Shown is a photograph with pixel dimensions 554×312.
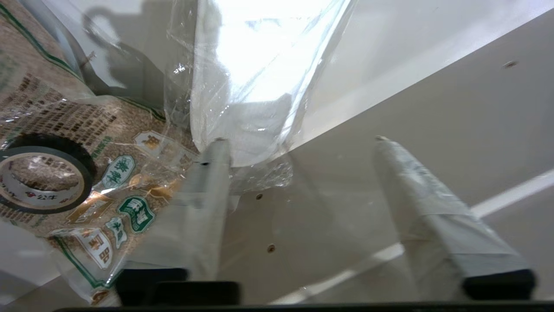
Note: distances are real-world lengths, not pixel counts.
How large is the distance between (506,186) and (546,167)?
2.7 centimetres

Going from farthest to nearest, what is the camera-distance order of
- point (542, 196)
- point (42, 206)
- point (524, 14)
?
point (524, 14) → point (42, 206) → point (542, 196)

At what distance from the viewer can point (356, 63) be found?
0.941 ft

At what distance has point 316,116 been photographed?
1.010 feet

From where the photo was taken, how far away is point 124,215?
0.28 m

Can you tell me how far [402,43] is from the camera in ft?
0.94

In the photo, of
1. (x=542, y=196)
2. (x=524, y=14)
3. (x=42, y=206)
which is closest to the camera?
(x=542, y=196)

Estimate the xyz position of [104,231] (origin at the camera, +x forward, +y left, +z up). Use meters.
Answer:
(0.287, 0.173, -0.072)

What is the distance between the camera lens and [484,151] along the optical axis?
21.0cm

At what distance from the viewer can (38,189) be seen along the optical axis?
9.12 inches

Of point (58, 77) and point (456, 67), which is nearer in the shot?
point (58, 77)

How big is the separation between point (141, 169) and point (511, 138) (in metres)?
0.30

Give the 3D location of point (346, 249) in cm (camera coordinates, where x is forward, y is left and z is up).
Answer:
(20.7, -5.2, -6.6)

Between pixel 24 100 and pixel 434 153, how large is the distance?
0.31m

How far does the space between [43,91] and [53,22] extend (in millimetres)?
61

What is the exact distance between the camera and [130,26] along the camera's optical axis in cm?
22.8

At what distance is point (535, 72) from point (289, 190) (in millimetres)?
238

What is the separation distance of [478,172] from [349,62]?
0.15m

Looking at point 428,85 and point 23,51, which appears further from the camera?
point 428,85

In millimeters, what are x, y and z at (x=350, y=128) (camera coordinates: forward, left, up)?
(305, -80, 34)

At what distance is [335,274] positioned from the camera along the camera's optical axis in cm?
19.9

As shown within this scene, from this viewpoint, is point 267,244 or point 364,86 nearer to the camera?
point 267,244

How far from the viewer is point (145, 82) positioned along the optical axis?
0.836 ft
